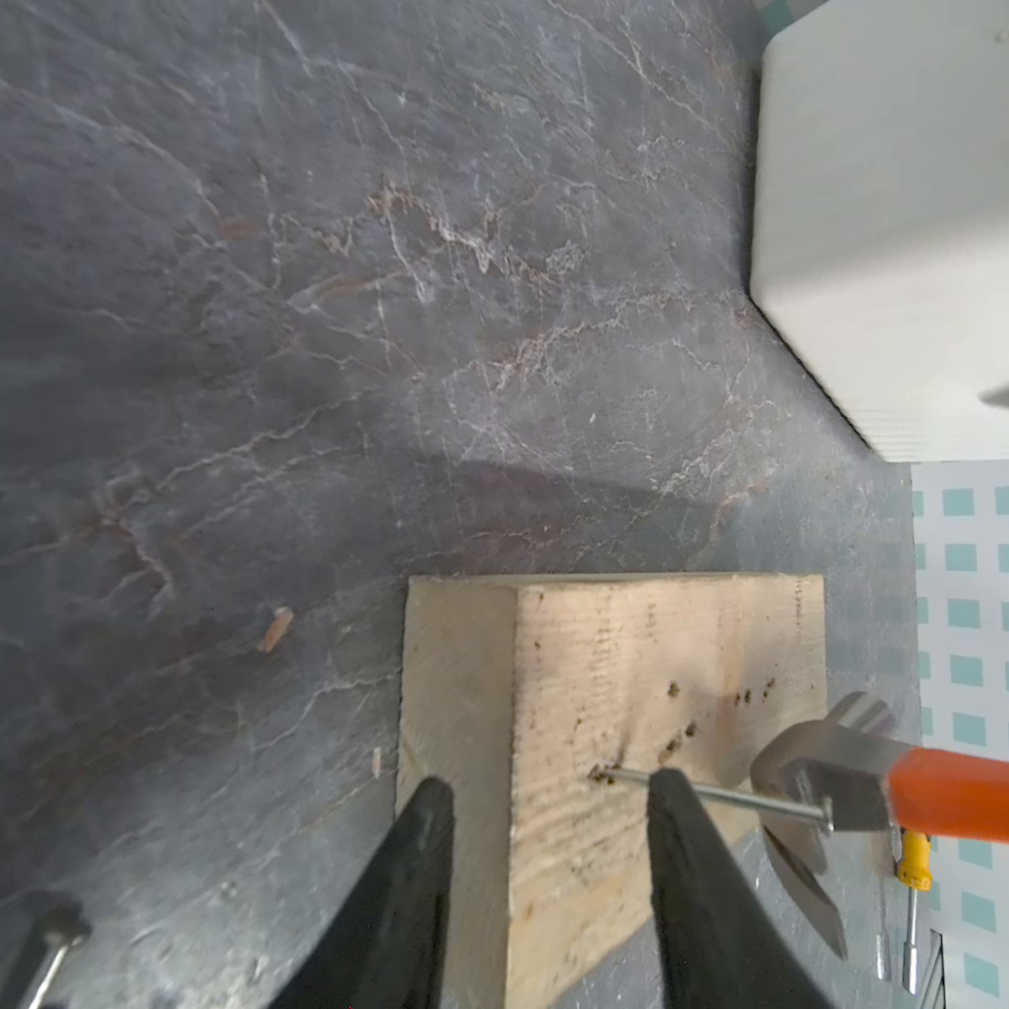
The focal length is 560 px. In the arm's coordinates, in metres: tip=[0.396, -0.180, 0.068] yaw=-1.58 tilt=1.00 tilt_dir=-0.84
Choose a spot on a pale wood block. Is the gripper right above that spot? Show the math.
Pale wood block: pixel (652, 663)
Where the gripper would land: (374, 747)
Gap right in the picture ~ 0.057 m
Gap up in the picture ~ 0.016 m
Picture right, in the arm's axes = (cos(yaw), sin(yaw)) = (cos(-1.58), sin(-1.58)) = (-0.009, -1.000)
Picture up, in the arm's axes = (-sin(yaw), cos(yaw)) = (1.000, -0.009)
Move = gap right * picture right + gap up * picture up = 0.057 * (-0.009, -1.000) + 0.016 * (1.000, -0.009) = (0.015, -0.057) m
New position = tip + move = (0.396, -0.180) + (0.015, -0.057) = (0.411, -0.237) m
Distance to move = sqrt(0.015**2 + (-0.057)**2) = 0.059 m
Lined up (within 0.02 m)? 0.059 >= 0.02, so no
